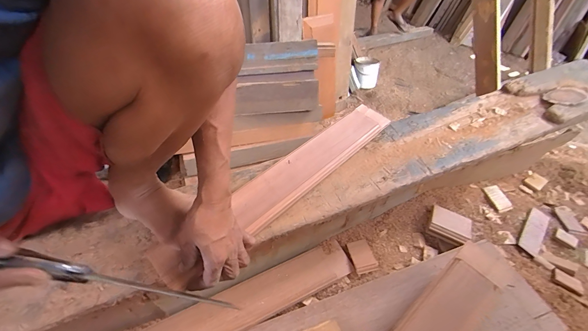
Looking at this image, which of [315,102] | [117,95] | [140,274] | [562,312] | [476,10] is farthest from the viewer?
[476,10]

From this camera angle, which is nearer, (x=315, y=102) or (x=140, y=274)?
(x=140, y=274)

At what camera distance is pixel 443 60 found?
2514mm

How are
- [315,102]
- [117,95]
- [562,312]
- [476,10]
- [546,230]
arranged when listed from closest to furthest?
[117,95] < [562,312] < [546,230] < [315,102] < [476,10]

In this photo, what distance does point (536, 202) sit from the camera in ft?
2.686

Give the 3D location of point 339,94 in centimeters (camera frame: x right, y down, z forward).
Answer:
(29.4, -45.5, 181.4)

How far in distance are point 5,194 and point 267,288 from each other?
18.21 inches

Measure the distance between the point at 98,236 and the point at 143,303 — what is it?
0.147 meters

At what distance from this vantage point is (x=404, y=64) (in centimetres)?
242.1

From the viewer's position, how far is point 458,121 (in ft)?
2.439

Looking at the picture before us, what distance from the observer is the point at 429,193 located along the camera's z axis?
749 millimetres

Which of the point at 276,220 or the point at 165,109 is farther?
the point at 276,220

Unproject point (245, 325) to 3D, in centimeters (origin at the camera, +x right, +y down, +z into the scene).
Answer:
(-10.1, 33.1, 58.3)

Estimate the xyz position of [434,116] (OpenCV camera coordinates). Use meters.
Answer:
(0.375, -0.132, 0.752)

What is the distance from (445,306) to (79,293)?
24.51 inches

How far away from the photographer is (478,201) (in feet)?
2.553

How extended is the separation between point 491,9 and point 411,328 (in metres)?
1.719

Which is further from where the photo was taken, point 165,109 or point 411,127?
point 411,127

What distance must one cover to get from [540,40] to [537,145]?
166.6 cm

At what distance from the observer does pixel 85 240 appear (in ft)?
1.607

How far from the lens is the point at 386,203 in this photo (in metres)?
0.734

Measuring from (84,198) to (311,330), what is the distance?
466 millimetres

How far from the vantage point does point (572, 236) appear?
2.379ft
